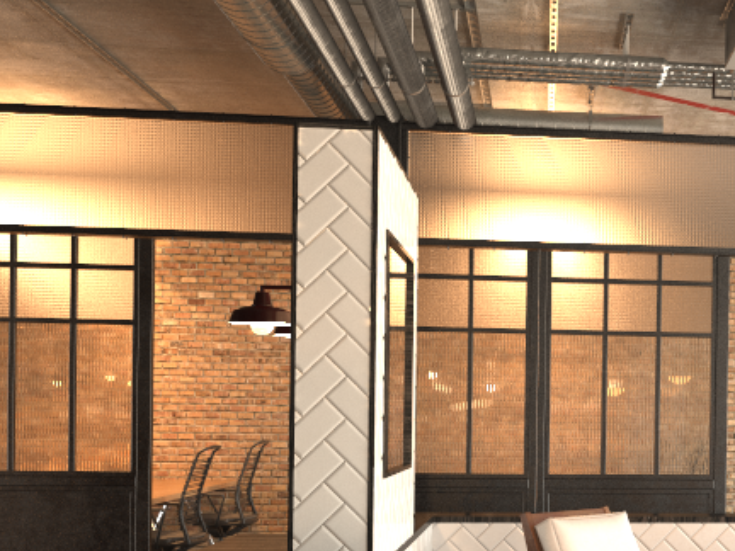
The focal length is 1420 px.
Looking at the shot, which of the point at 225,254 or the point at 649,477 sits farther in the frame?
the point at 225,254

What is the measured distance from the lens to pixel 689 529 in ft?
20.6

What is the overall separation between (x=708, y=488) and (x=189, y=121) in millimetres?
3399

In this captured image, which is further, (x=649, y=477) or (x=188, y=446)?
(x=188, y=446)

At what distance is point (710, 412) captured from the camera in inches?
318

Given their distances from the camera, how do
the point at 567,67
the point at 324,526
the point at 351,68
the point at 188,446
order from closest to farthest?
the point at 324,526, the point at 567,67, the point at 351,68, the point at 188,446

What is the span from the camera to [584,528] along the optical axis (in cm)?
548

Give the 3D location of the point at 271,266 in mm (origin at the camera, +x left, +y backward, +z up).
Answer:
(723, -12252, 59)

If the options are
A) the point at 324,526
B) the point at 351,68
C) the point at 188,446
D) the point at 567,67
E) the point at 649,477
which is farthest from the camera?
the point at 188,446

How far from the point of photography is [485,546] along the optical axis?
6390 mm

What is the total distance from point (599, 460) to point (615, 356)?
61 centimetres

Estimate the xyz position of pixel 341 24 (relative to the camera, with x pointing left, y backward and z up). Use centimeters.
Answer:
(7, -560, 92)

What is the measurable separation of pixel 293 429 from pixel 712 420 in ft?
14.5

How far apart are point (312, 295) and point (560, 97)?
432 cm

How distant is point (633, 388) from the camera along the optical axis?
8.16 m

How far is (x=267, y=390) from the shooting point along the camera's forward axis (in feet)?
39.9

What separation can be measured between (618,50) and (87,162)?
102 inches

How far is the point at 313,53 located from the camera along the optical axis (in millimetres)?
6519

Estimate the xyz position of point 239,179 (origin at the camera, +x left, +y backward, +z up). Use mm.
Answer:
(581, -7448, 454)

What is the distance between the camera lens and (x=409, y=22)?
22.8 feet

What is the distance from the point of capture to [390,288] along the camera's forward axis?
15.4 feet

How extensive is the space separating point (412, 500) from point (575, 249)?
217 cm

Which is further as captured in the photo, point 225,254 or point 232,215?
point 225,254
